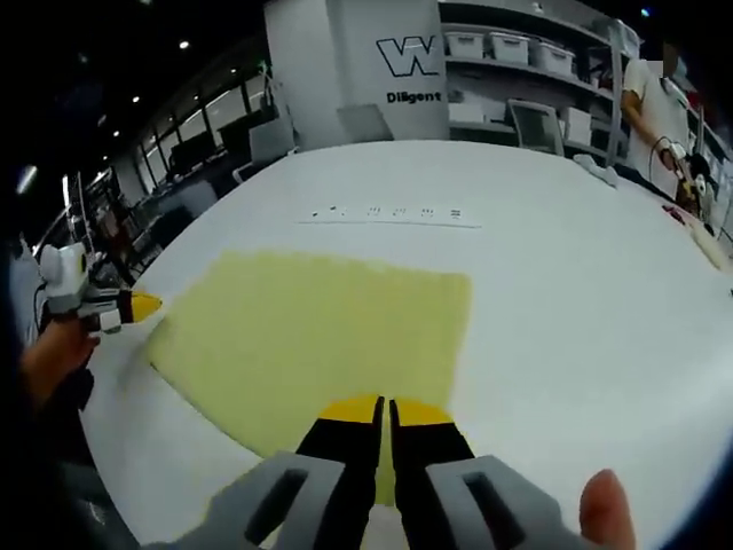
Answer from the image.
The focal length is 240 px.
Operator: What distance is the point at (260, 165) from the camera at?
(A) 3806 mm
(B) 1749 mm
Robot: B
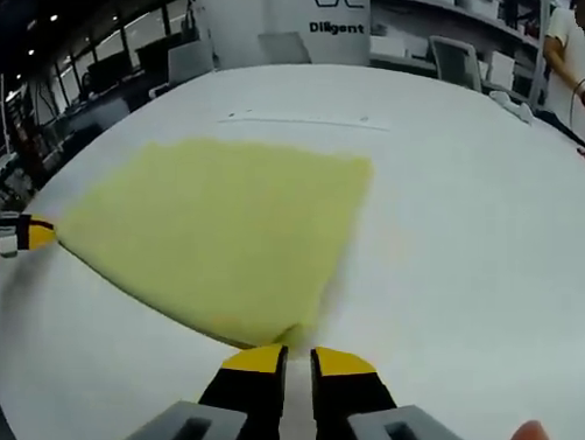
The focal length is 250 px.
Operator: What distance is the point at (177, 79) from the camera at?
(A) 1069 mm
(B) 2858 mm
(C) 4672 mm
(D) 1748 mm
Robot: D
